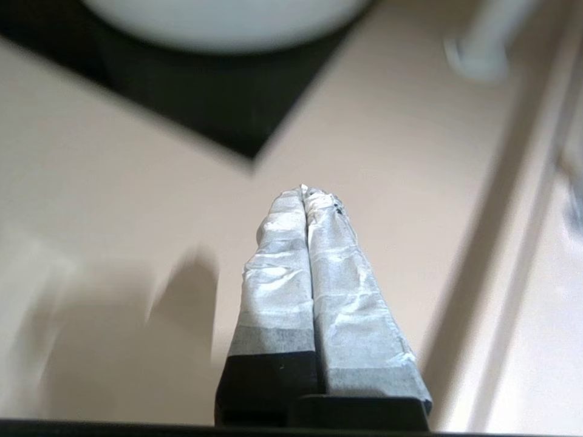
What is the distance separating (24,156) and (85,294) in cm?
12.7

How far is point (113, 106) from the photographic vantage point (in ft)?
1.019

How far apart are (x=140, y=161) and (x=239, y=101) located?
9.5cm

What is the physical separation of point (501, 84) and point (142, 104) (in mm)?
312

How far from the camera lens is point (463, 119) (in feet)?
1.083

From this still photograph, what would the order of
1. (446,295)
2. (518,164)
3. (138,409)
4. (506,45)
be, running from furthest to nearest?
(506,45)
(518,164)
(446,295)
(138,409)

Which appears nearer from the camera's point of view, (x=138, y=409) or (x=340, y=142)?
(x=138, y=409)

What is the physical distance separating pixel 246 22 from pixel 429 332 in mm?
268

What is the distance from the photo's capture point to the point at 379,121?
32.2 centimetres

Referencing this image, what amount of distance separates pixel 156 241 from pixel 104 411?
105 mm

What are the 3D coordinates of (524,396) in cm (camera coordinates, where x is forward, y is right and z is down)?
(22.8, 13.4, 10.3)

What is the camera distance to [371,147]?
1.013 feet

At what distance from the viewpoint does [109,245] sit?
10.05 inches

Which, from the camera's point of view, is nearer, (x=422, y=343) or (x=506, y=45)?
(x=422, y=343)

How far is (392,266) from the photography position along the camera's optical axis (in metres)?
0.261

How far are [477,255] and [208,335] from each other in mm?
184

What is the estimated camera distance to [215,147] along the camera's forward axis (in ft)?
0.976

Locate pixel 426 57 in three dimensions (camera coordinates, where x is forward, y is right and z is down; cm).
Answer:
(36.5, 12.4, -14.8)

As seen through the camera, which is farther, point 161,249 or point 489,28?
point 489,28

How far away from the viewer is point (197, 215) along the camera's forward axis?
270mm

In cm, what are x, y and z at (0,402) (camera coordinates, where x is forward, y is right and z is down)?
(20.7, -16.3, 10.3)

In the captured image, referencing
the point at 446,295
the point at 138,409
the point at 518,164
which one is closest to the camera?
the point at 138,409

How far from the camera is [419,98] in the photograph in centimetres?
33.9
